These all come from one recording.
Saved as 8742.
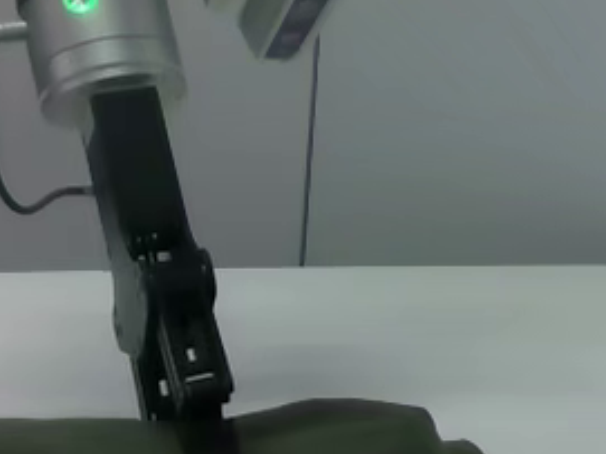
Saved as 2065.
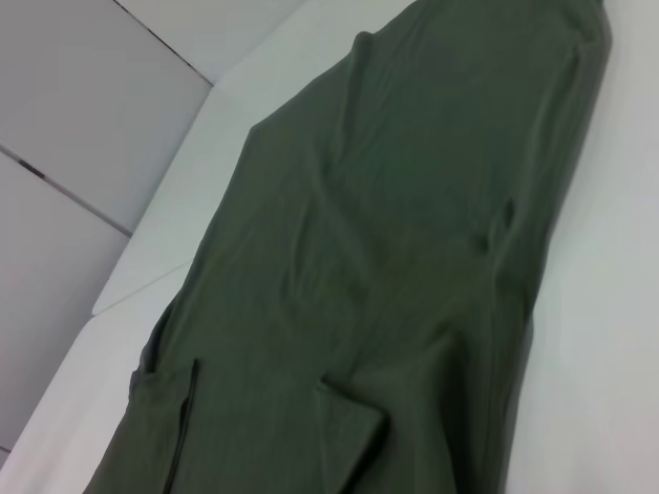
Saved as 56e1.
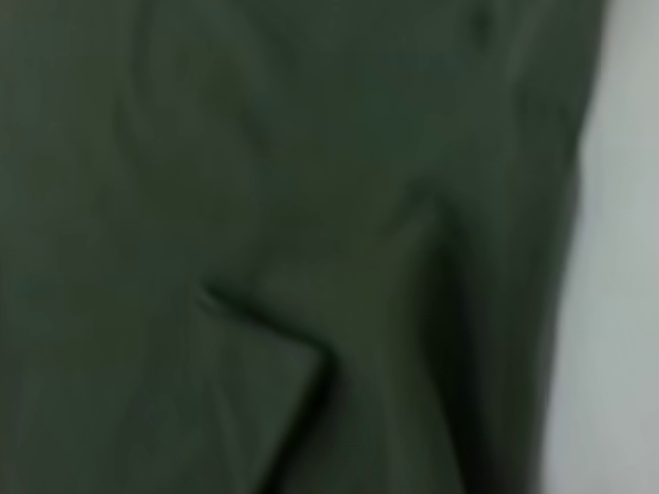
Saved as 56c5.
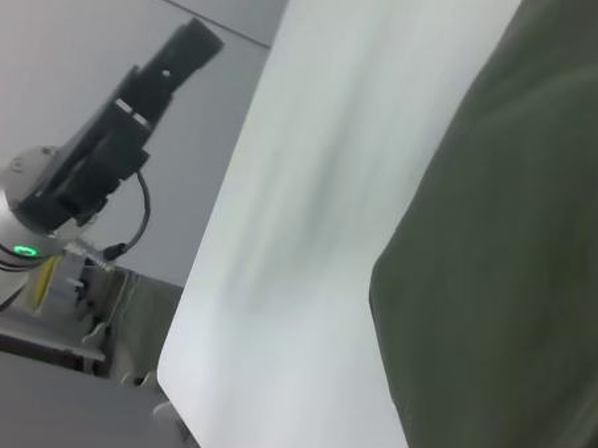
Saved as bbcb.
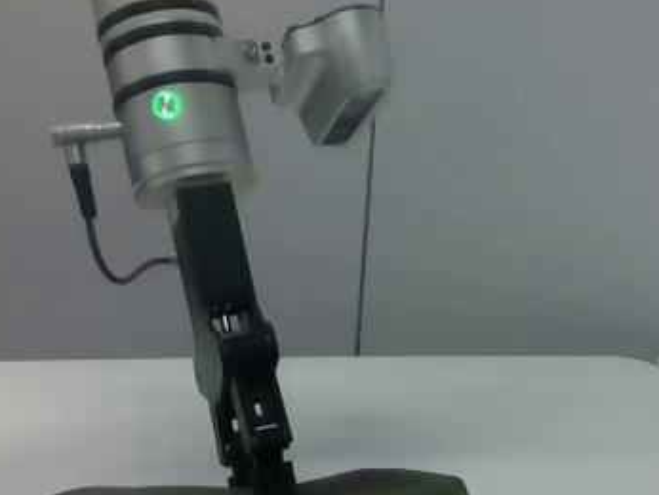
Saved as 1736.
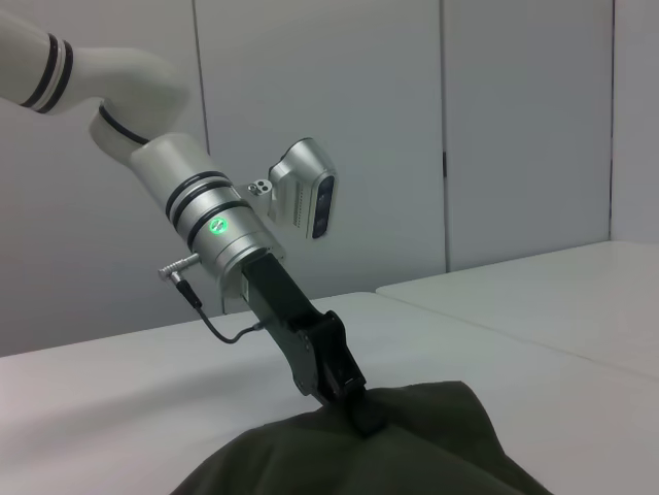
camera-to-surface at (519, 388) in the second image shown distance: 293 mm.
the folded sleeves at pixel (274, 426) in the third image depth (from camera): 316 mm.
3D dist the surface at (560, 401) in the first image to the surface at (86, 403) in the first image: 225 mm.
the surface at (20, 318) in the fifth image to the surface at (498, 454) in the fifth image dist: 563 mm.
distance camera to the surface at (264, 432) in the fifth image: 499 mm.
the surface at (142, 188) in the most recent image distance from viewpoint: 1022 mm.
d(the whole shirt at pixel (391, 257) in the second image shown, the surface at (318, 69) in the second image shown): 515 mm.
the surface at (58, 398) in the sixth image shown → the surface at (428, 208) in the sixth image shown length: 671 mm.
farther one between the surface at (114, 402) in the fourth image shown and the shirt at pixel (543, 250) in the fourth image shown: The surface at (114, 402) in the fourth image shown.
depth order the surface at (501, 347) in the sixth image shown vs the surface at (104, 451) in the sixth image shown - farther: The surface at (501, 347) in the sixth image shown.
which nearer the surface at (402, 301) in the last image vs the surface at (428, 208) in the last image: The surface at (402, 301) in the last image.
